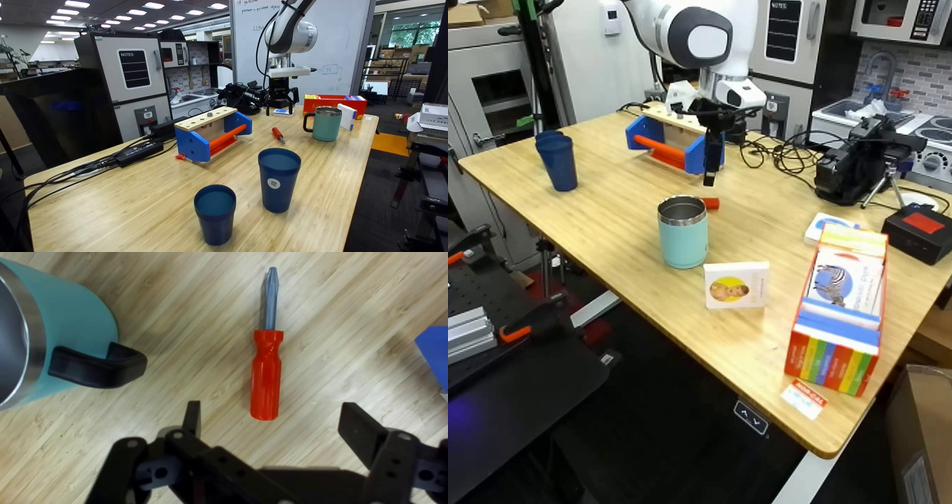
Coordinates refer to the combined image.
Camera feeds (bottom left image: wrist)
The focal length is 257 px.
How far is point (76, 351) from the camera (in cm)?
14.8
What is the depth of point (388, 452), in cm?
9.6
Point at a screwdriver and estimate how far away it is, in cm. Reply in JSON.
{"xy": [267, 374], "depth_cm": 21.9}
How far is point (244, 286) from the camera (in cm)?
22.4
